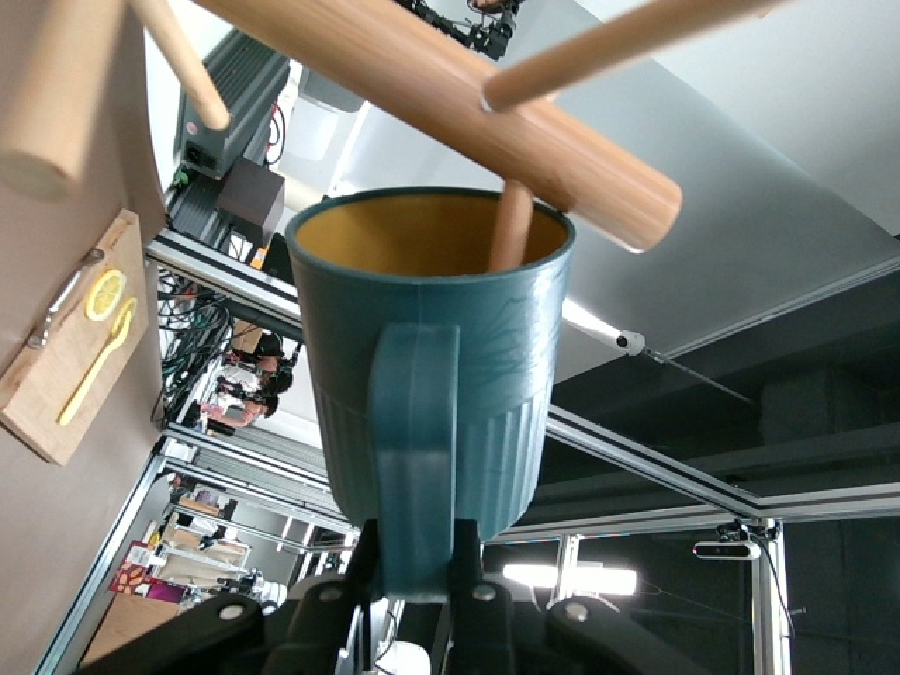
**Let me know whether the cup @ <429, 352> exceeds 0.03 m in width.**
yep

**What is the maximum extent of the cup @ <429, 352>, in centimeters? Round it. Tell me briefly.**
The overall length of the cup @ <429, 352> works out to 12 cm.

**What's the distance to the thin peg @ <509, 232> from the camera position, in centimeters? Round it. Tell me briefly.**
Measured from the camera, the thin peg @ <509, 232> is 16 cm away.

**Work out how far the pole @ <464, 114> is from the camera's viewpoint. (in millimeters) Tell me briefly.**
The pole @ <464, 114> appears at a camera distance of 144 mm.

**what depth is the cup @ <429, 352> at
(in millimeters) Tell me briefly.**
Looking through the camera, the cup @ <429, 352> is about 112 mm away.

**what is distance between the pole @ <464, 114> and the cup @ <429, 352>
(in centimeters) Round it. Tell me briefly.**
Measured in 3D, the distance from the pole @ <464, 114> to the cup @ <429, 352> is 7 cm.

